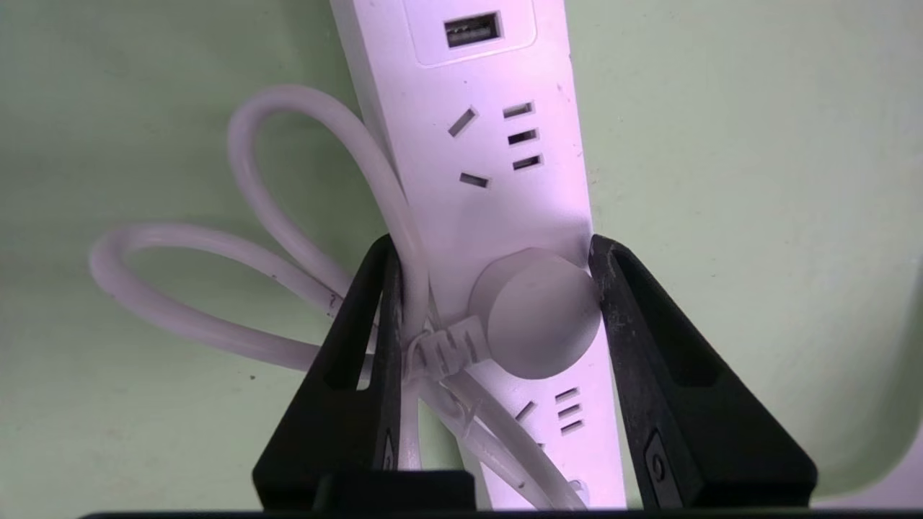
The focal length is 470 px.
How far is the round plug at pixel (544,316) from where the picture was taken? 12.8 centimetres from the camera.
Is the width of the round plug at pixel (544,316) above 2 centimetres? yes
